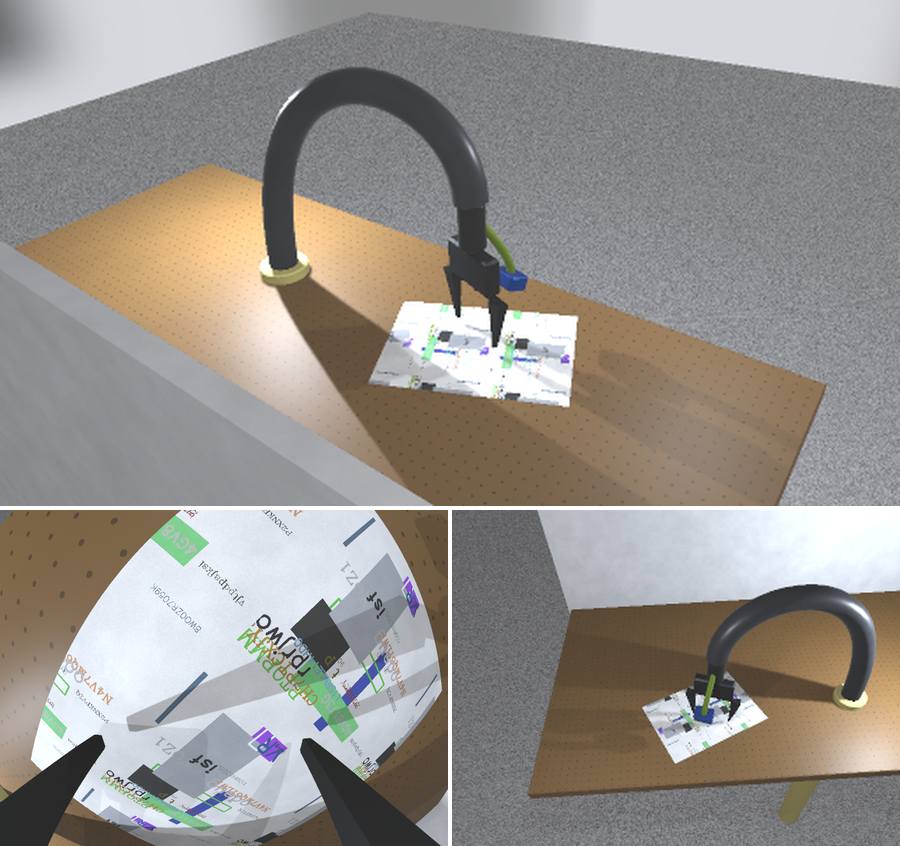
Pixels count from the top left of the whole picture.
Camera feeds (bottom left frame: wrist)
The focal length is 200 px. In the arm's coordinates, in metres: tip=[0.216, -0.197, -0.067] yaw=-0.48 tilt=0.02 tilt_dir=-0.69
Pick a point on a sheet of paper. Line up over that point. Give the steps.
Sheet of paper: at (242, 672)
Spot straight below the gripper: (199, 735)
Gap right in the picture: about 0.020 m
Gap up in the picture: about 0.032 m
Picture right, in the arm's axes = (cos(yaw), sin(yaw)) = (cos(-0.48), sin(-0.48)) = (0.887, -0.462)
Picture up, in the arm's axes = (-sin(yaw), cos(yaw)) = (0.462, 0.887)
Move = gap right * picture right + gap up * picture up = 0.020 * (0.887, -0.462) + 0.032 * (0.462, 0.887) = (0.033, 0.019) m
New position = tip + move = (0.216, -0.197) + (0.033, 0.019) = (0.249, -0.178) m
Distance to move = sqrt(0.033^2 + 0.019^2) = 0.038 m
Lined up to begin with (within 0.02 m)? 0.038 >= 0.02, so no
